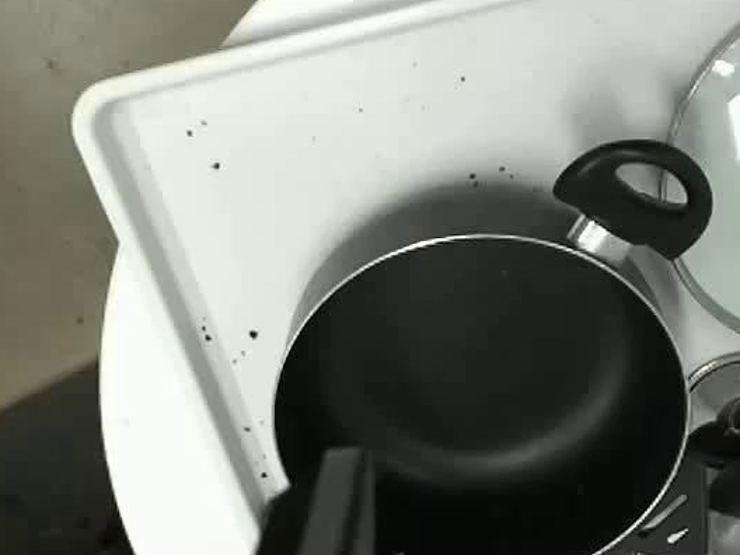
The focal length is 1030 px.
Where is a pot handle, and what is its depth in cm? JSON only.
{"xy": [651, 222], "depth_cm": 53.8}
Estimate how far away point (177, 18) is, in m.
1.255
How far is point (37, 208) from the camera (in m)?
1.378
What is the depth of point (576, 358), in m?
0.709
